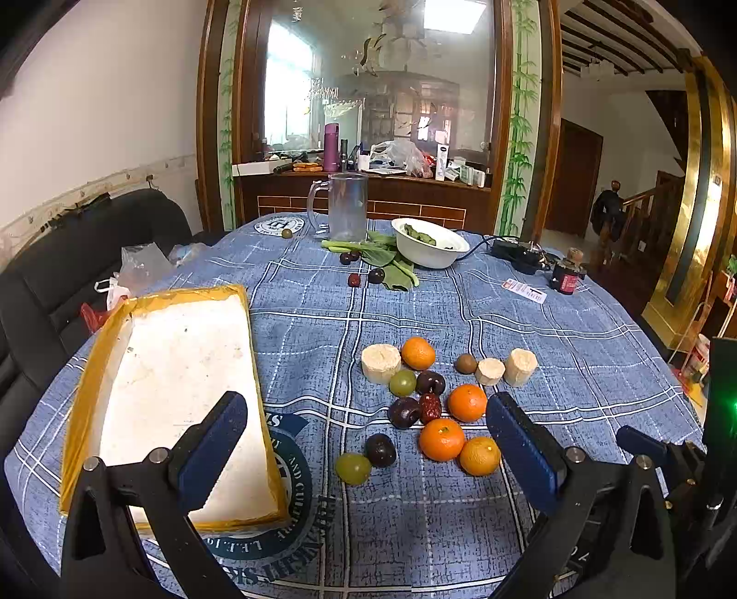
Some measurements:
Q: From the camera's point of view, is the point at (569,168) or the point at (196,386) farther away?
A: The point at (569,168)
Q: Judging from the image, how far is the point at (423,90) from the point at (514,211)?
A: 75.3 cm
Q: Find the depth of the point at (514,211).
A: 124.4 cm
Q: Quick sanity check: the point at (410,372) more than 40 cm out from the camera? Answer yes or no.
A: No
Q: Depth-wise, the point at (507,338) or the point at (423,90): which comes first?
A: The point at (507,338)
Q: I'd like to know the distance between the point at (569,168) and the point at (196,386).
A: 491.9 cm
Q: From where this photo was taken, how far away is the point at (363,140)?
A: 119.3 cm
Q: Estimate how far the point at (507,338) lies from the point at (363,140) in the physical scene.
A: 122.3 cm
